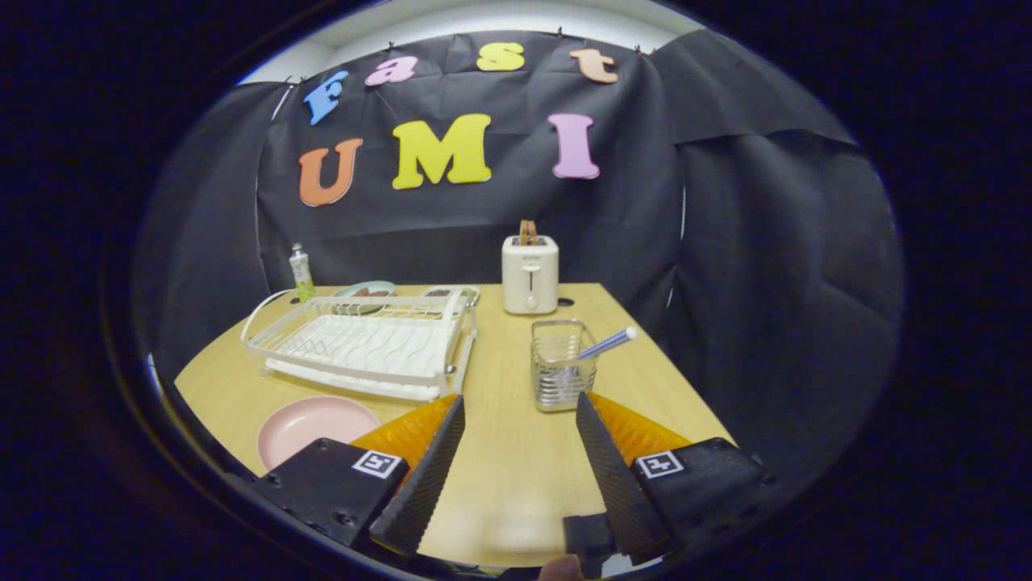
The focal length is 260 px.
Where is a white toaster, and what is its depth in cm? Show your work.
Pixel: (528, 259)
Opposite edges: (502, 274), (558, 274)
Size in the image = 558 - 502 = 56 px
Physical size ≈ 11.7 cm
Distance from the camera = focal length * physical size / size in the image = 260 * 11.7 / 56 = 54.3 cm
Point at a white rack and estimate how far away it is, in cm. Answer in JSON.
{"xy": [364, 344], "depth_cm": 42.3}
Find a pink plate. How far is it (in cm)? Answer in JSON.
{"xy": [324, 416], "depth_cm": 23.0}
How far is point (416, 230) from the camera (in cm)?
77.2
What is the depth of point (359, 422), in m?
0.237
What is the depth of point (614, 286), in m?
0.926
